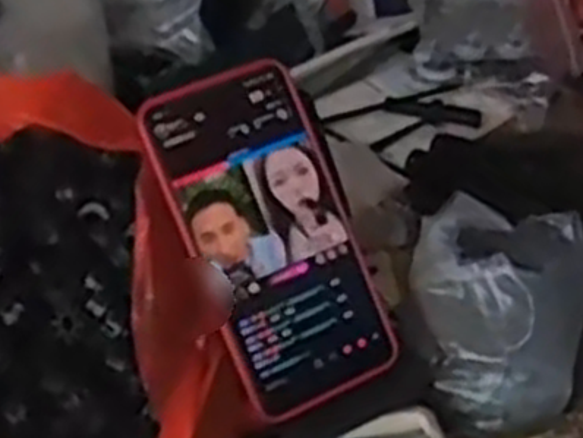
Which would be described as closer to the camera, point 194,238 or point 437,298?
point 194,238

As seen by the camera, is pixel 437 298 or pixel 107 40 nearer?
pixel 437 298

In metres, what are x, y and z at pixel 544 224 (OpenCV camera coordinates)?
(0.144, 0.004, 0.628)

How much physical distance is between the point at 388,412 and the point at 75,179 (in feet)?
0.67

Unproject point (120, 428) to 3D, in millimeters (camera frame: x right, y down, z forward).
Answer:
(-75, 94, 522)

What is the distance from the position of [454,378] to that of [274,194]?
5.43 inches

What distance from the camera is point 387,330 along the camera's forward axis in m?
0.56

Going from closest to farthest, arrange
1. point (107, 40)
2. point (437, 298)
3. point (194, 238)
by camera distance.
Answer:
point (194, 238) < point (437, 298) < point (107, 40)

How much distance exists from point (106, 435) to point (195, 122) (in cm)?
14.9

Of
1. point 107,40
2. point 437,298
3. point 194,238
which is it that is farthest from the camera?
point 107,40

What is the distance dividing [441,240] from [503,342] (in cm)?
7.3

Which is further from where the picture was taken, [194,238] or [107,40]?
[107,40]

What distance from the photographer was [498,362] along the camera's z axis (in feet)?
1.86

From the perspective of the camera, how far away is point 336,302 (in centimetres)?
55.3

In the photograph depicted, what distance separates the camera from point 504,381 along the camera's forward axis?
0.58 metres

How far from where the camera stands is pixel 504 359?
1.851ft

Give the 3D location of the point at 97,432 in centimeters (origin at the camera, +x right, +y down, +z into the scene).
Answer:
(-8.5, 9.5, 52.0)

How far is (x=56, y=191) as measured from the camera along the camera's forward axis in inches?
23.84

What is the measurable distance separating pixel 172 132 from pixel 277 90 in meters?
0.06

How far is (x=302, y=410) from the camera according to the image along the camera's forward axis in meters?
0.55

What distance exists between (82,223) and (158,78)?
9.26 inches

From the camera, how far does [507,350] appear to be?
55.9 centimetres

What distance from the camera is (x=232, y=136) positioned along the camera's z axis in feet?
1.79
